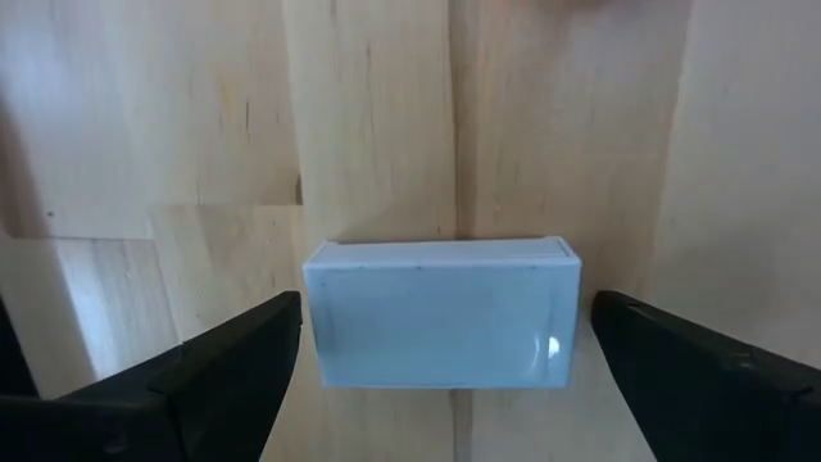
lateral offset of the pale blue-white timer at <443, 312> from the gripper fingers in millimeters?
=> Left by 4mm.
